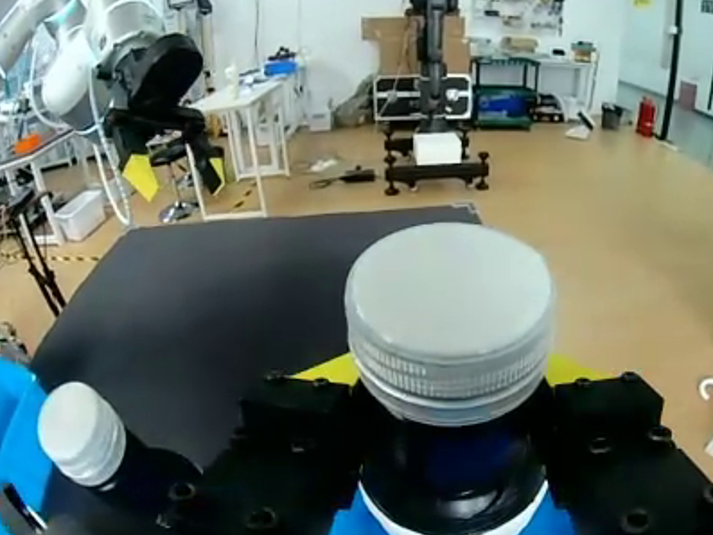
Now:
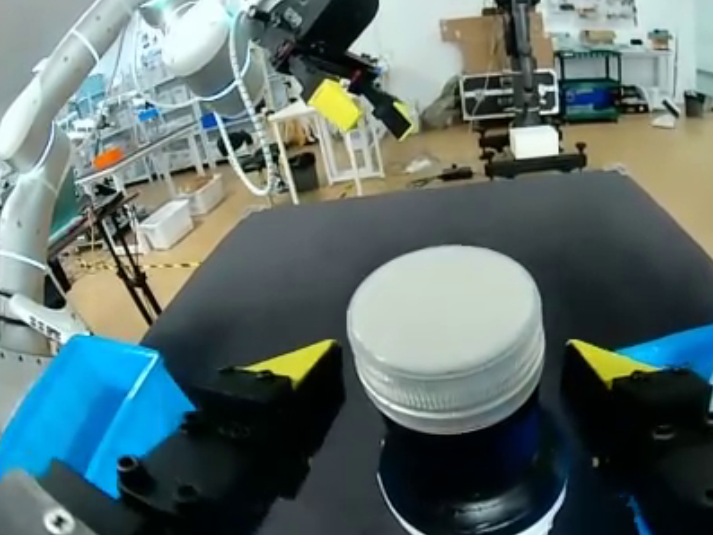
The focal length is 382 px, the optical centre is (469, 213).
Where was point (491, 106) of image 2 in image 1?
[401, 108]
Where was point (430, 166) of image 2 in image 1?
[335, 166]
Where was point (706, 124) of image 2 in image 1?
[622, 138]
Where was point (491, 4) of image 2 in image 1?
[410, 7]
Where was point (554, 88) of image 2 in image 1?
[467, 93]
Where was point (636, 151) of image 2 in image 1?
[547, 161]
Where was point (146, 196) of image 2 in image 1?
[64, 182]
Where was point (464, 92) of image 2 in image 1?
[376, 92]
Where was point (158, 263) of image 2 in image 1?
[71, 255]
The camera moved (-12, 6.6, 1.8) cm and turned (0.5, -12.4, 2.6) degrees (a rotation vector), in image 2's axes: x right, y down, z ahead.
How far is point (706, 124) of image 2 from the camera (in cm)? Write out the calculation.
Match in image 1: (622, 138)
Lens distortion: too large to triangulate
Depth by eye ≈ 332.3 cm
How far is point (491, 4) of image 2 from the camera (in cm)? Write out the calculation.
Match in image 1: (410, 7)
Lens distortion: too large to triangulate
Depth by eye ≈ 369.7 cm
